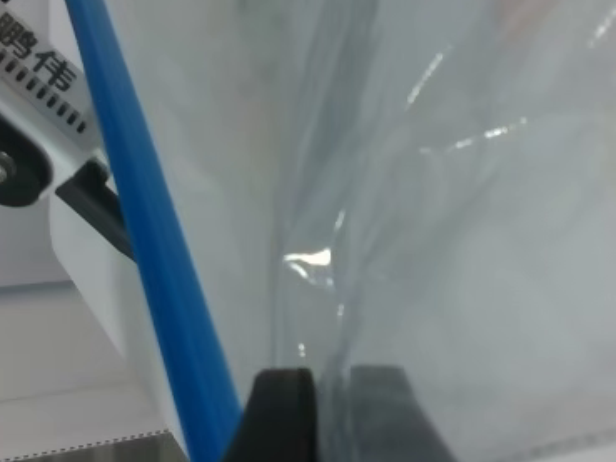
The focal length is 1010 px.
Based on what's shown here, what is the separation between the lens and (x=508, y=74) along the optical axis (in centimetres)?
29.4

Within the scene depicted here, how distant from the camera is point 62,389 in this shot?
4.975ft

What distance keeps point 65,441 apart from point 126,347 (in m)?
0.932

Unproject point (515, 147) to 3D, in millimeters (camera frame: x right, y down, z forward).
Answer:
(59, -24, 292)

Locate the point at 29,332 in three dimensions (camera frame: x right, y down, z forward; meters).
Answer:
(-0.393, 0.143, 1.446)

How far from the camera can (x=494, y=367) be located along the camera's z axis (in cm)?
29.1

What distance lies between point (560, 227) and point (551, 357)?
3.6 cm

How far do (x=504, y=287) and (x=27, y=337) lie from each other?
49.18 inches

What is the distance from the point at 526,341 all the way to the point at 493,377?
1.4 centimetres

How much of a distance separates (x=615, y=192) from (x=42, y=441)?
1385 millimetres

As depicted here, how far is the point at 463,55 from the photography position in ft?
1.005

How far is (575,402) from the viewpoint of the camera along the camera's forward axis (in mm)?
279

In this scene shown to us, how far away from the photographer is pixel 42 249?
3.173 feet

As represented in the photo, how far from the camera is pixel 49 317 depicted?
1441 mm

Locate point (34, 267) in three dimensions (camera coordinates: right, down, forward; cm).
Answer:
(-26.2, 3.5, 97.7)

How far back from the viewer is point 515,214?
29.2 centimetres

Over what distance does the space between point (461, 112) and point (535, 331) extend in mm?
68

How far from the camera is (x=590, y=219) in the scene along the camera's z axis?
27.5 cm
